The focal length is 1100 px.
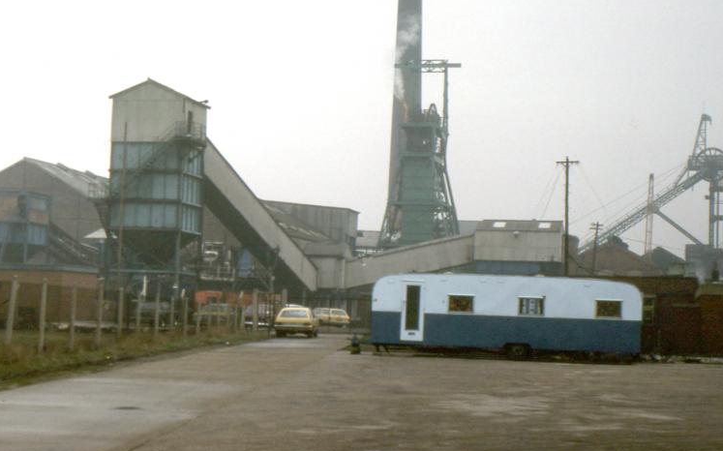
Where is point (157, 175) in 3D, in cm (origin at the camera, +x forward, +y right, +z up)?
(5997, -1114, 272)

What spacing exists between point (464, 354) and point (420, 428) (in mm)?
25054

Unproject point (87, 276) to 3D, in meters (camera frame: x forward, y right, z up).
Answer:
(58.72, -14.59, -2.71)

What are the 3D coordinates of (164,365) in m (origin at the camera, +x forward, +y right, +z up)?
(25.49, -4.56, -3.23)

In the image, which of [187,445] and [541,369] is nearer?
[187,445]

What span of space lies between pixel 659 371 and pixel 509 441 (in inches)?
796

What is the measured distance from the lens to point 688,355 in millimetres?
46291

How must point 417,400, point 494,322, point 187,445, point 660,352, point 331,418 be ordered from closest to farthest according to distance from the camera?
1. point 187,445
2. point 331,418
3. point 417,400
4. point 494,322
5. point 660,352

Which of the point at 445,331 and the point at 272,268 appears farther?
the point at 272,268

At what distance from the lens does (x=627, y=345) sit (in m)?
36.0

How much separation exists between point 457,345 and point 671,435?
22.5m

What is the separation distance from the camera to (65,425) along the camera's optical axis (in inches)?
515

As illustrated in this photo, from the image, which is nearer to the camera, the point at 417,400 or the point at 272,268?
the point at 417,400

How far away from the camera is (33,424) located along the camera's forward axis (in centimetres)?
1297

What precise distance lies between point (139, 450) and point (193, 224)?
167 feet

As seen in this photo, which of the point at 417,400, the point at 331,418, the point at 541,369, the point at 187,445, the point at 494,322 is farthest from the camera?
the point at 494,322

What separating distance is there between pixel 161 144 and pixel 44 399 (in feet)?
147

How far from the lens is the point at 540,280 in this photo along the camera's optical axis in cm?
3611

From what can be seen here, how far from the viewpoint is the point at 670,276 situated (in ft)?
176

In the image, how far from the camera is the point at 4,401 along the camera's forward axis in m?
15.4

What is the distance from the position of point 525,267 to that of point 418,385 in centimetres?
5952

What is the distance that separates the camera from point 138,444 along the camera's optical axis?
11.6m

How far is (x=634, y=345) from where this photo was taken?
118 feet
